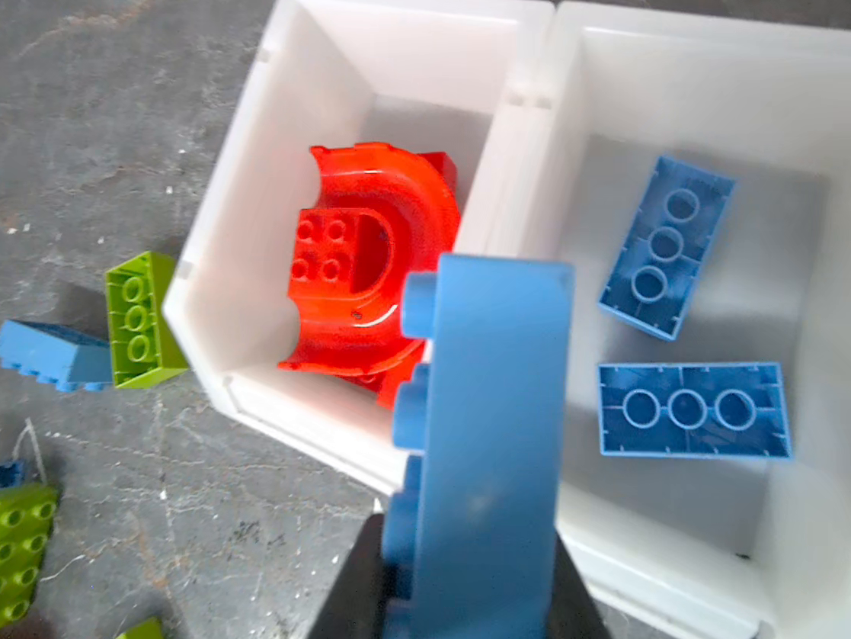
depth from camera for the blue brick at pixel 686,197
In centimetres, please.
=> 20.2cm
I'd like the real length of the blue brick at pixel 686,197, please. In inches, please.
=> 2.5in
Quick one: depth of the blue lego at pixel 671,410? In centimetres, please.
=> 18.5cm
